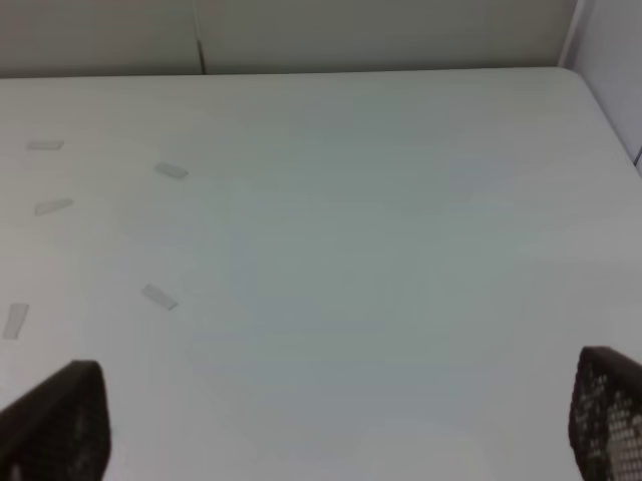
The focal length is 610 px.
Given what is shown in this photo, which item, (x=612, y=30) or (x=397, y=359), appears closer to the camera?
(x=397, y=359)

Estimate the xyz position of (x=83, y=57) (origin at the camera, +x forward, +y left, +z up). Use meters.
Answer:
(0.671, 0.261, 0.202)

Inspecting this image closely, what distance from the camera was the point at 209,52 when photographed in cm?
67.5

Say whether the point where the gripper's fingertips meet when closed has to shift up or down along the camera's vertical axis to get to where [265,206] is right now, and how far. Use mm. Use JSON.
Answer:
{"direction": "up", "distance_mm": 61}

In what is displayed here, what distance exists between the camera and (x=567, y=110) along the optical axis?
62.4cm

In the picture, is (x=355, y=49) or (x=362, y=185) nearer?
(x=362, y=185)

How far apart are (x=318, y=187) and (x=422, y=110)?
15.7 cm

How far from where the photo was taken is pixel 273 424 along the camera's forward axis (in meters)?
0.392

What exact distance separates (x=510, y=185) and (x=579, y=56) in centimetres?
24.5

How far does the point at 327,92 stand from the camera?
0.639 metres

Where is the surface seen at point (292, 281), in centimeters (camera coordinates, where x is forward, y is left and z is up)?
(47.0, 2.4, -3.0)

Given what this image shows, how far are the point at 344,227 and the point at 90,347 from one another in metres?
0.214

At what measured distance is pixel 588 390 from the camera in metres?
0.100

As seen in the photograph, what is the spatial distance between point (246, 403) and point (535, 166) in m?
0.342

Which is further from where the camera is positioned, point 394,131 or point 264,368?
point 394,131

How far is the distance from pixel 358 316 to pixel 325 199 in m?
0.125

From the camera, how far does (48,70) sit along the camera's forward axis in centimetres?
68.1

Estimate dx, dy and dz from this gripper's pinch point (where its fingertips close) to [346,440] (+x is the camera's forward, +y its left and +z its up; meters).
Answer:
(0.265, -0.012, -0.094)

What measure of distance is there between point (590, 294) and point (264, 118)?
33.8 centimetres

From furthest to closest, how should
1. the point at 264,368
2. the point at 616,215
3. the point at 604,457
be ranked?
the point at 616,215 > the point at 264,368 > the point at 604,457

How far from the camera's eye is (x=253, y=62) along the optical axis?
686mm

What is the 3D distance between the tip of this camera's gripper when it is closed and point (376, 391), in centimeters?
29.7

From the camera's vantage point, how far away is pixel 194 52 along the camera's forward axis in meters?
0.674

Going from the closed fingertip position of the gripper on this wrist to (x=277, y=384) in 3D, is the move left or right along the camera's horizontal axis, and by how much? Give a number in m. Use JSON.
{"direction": "left", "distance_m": 0.034}

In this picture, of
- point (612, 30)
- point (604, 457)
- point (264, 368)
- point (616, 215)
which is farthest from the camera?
point (612, 30)

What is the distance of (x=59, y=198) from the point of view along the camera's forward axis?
0.528 meters

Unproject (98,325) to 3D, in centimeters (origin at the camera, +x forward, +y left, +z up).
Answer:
(44.2, 16.1, -5.9)
